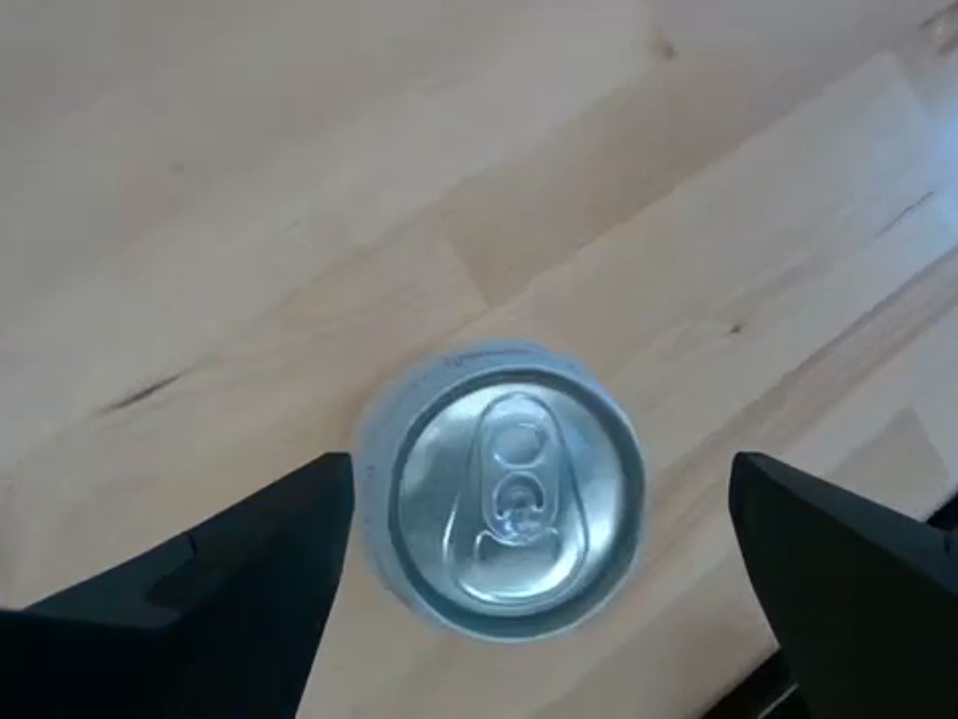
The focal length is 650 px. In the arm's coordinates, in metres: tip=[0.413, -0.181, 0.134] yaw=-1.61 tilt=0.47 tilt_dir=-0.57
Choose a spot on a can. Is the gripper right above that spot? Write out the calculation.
Can: at (515, 486)
Where the gripper would land: (504, 468)
Gap right in the picture ≈ 0.002 m
Gap up in the picture ≈ -0.004 m
Picture right, in the arm's axes = (cos(yaw), sin(yaw)) = (cos(-1.61), sin(-1.61)) = (-0.039, -0.999)
Picture up, in the arm's axes = (-sin(yaw), cos(yaw)) = (0.999, -0.039)
Move = gap right × picture right + gap up × picture up = 0.002 × (-0.039, -0.999) + (-0.004) × (0.999, -0.039) = (-0.004, -0.002) m
Target = tip + move = (0.413, -0.181) + (-0.004, -0.002) = (0.409, -0.183) m
Length of the move = √((-0.004)² + (-0.002)²) = 0.004 m
Lined up (within 0.02 m)? 0.004 < 0.02, so yes
